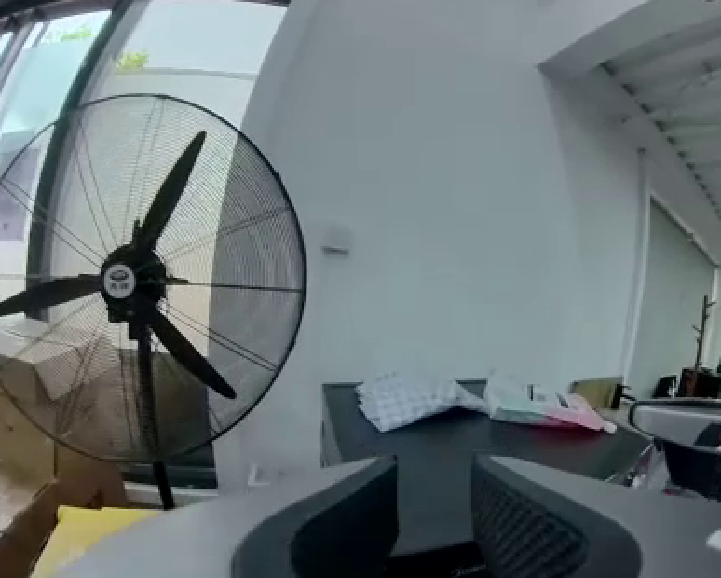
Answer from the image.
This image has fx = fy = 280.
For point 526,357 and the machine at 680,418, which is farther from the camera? point 526,357
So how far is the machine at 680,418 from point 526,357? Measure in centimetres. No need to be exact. about 116 cm
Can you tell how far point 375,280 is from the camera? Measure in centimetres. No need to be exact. about 96 cm
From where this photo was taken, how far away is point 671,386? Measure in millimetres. about 1801 mm
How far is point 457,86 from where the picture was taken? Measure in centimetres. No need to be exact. about 98 cm
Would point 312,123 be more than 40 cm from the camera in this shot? yes
